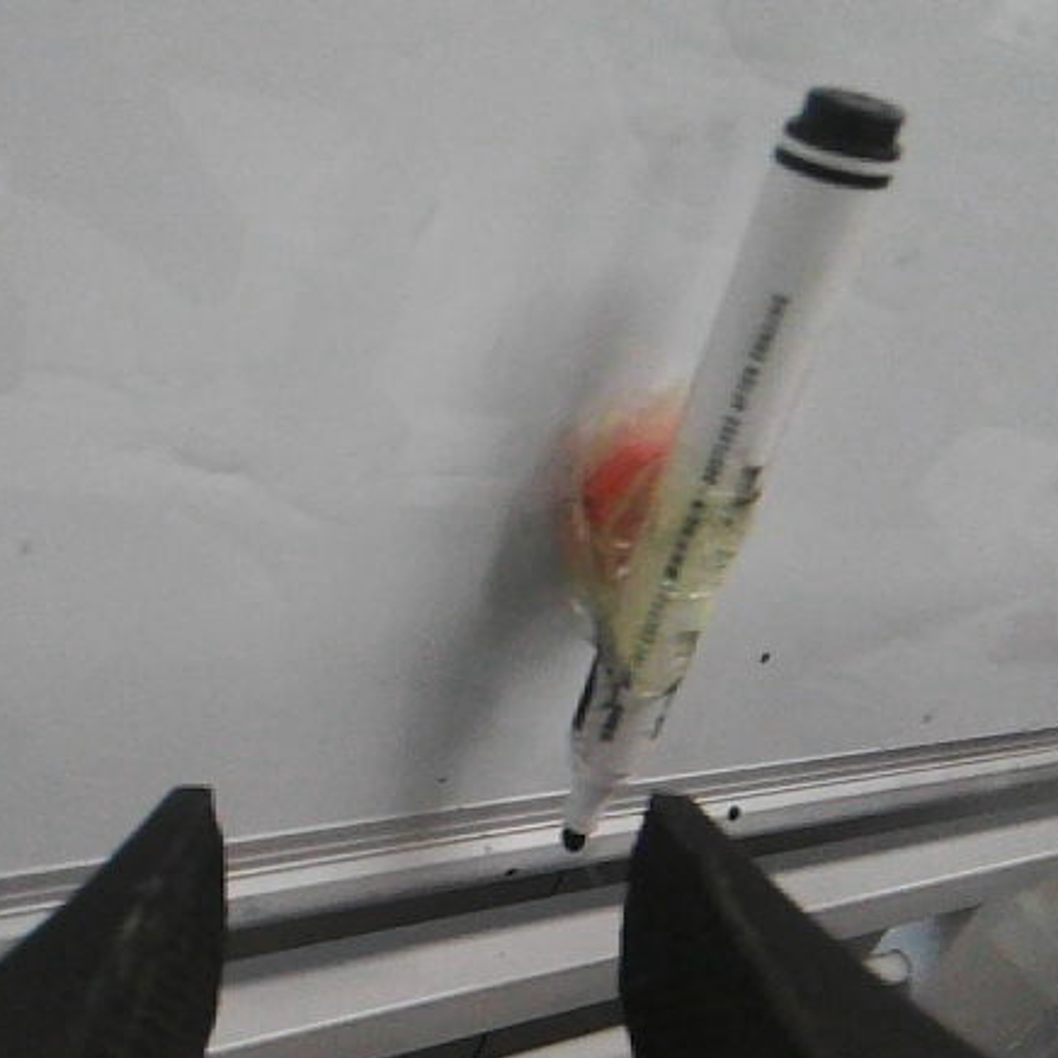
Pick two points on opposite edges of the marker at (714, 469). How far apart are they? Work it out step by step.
Actual span ≈ 1.4 cm
Opposite edges: (670, 452), (760, 488)
Span in pixels = √((760 - 670)² + (488 - 452)²) = 97 px
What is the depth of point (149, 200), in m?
0.148
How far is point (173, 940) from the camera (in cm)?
8.8
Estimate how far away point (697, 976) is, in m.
0.094
